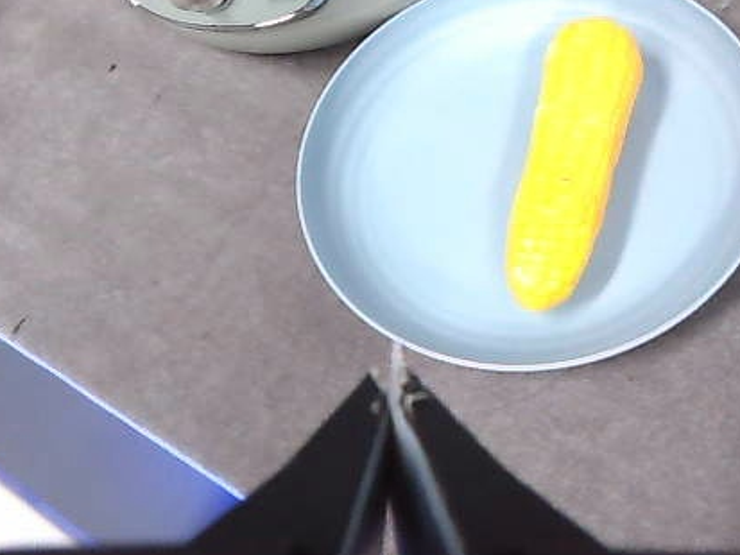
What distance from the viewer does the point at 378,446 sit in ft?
0.359

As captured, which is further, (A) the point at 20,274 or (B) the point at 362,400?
(A) the point at 20,274

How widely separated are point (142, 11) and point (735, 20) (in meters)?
0.325

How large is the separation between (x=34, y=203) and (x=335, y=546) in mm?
398

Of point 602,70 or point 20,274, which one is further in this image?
point 20,274

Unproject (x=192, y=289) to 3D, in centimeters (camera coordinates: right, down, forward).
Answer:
(-8.3, 0.5, 38.2)

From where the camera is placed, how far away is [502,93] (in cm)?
37.6

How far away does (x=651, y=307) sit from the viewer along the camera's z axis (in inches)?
12.12

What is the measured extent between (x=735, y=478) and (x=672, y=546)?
3.3 cm

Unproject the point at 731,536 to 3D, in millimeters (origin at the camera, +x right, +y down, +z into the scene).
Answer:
(123, 88, 278)

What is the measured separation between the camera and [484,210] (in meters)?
0.352

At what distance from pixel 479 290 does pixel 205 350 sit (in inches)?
4.96

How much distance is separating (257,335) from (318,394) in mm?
42

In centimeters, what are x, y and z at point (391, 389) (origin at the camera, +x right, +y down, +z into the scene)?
(0.3, 1.7, 12.3)

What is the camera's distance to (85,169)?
0.433 metres

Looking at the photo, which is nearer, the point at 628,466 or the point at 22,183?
the point at 628,466

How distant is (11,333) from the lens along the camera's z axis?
0.400 m

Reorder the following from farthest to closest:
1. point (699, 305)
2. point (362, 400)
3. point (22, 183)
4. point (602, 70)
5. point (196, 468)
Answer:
point (22, 183) → point (196, 468) → point (602, 70) → point (699, 305) → point (362, 400)

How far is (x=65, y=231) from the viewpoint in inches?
16.48

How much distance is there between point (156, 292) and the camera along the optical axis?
38.7 centimetres

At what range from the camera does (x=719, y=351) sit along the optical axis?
0.304 metres

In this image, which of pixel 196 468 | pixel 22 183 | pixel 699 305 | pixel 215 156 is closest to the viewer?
pixel 699 305

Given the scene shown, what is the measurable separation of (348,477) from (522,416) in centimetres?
23.0
